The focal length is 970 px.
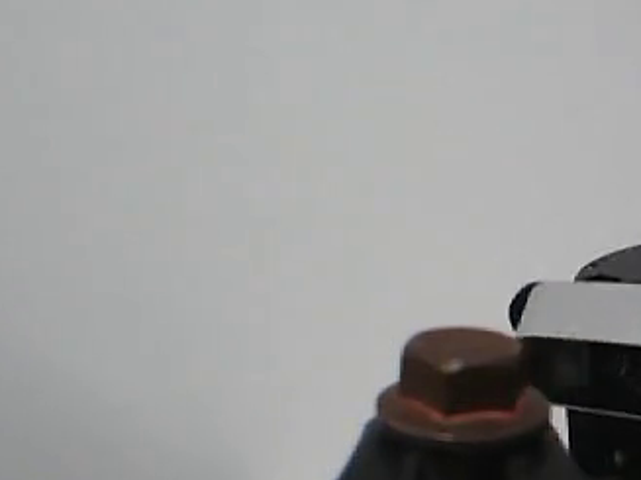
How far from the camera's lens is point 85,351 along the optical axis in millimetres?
871

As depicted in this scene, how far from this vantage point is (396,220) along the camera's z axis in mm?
752

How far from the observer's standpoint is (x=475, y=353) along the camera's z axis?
104 millimetres

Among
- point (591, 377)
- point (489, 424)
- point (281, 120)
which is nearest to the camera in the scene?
point (489, 424)

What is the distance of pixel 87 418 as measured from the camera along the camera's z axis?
0.89 metres

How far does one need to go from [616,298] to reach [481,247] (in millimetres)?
522

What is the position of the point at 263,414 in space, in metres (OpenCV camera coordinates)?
(-0.047, 0.149, 0.842)

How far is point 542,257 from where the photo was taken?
72.6cm

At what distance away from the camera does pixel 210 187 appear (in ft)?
2.59

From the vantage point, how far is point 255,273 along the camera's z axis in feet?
2.63

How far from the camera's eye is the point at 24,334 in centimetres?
88.3

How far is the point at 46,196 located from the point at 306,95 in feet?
0.81

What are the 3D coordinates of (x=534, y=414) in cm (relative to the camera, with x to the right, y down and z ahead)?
(2.4, 2.0, 10.8)

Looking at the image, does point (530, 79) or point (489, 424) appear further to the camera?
point (530, 79)

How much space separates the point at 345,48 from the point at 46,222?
303 mm

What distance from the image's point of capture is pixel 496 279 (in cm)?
74.2

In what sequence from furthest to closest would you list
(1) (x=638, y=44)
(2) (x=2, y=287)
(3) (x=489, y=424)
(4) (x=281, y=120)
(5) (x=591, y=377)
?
(2) (x=2, y=287)
(4) (x=281, y=120)
(1) (x=638, y=44)
(5) (x=591, y=377)
(3) (x=489, y=424)

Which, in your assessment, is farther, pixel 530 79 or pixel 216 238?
pixel 216 238

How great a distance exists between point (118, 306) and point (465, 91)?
1.159 ft

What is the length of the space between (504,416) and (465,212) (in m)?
0.64

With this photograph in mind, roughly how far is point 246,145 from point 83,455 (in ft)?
1.09

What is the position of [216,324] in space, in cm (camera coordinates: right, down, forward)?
(-8.6, 7.0, 82.9)

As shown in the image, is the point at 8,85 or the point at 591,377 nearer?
the point at 591,377
